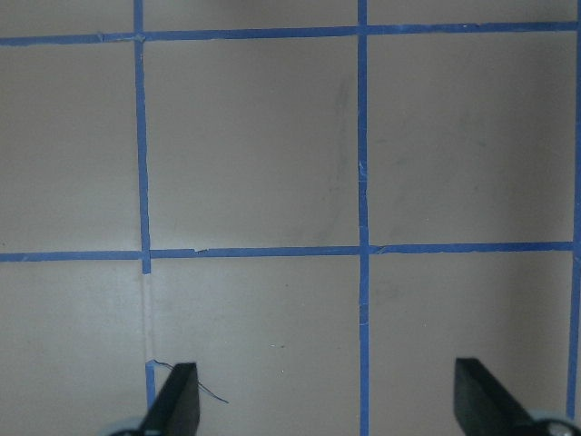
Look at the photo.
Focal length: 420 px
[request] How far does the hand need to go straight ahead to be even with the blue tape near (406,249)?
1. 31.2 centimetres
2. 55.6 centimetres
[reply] 1
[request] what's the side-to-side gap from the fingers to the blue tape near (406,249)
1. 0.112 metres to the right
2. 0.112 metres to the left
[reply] 1
